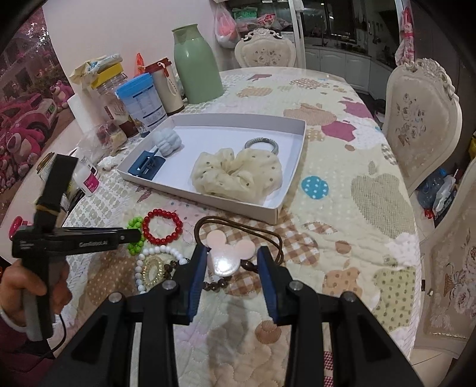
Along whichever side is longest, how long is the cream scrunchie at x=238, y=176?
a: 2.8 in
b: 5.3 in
b
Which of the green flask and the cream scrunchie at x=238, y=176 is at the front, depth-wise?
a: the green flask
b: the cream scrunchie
b
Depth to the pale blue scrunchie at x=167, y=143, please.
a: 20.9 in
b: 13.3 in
b
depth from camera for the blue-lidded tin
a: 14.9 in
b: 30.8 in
a
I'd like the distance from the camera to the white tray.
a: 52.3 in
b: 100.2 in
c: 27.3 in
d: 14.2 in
d
